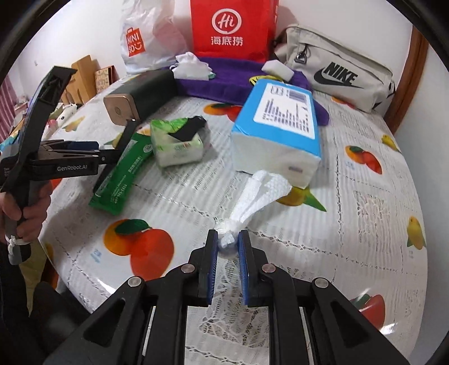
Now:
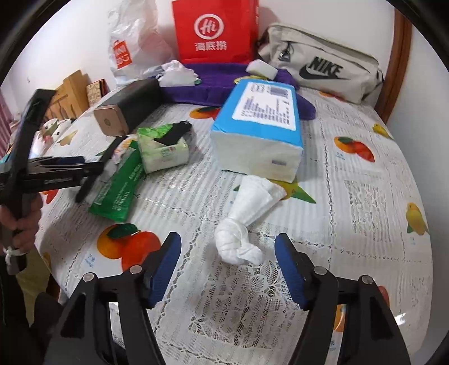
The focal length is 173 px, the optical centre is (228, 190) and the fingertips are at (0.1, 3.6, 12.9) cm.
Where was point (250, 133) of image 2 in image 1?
[270, 138]
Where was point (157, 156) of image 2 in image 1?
[171, 151]
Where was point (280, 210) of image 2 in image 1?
[292, 216]
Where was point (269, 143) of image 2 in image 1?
[288, 150]
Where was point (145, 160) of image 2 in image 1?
[158, 154]
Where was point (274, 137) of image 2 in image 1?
[294, 144]
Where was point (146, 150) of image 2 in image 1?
[159, 144]
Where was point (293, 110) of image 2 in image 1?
[311, 117]
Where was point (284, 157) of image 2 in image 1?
[302, 165]
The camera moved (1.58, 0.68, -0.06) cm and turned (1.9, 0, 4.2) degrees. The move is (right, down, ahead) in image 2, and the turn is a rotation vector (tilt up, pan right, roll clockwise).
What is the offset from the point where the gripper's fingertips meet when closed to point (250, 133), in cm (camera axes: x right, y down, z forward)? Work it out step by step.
Same point in image 1: (270, 138)
Lens distortion: too large to triangulate
Depth by eye ≈ 14.8 cm
Right of the camera ≈ 2.0 cm
Down from the camera ≈ -5.1 cm
From the fingertips = (right, down, depth) - fingertips = (2.0, -5.1, 14.8) - (0.1, 3.6, 12.9) = (1.9, -8.7, 1.9) cm
If I closed now, would that point be between the fingertips? no
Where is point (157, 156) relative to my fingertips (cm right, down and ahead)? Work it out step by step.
Same point in image 1: (171, 151)
Lens distortion: too large to triangulate
Depth by eye ≈ 17.9 cm
Right of the camera ≈ -7.9 cm
Down from the camera ≈ -3.8 cm
From the fingertips = (right, down, depth) - fingertips = (-7.9, -3.8, 17.9) - (0.1, 3.6, 12.9) = (-8.0, -7.4, 5.0) cm
If I closed now, would that point be between the fingertips? no
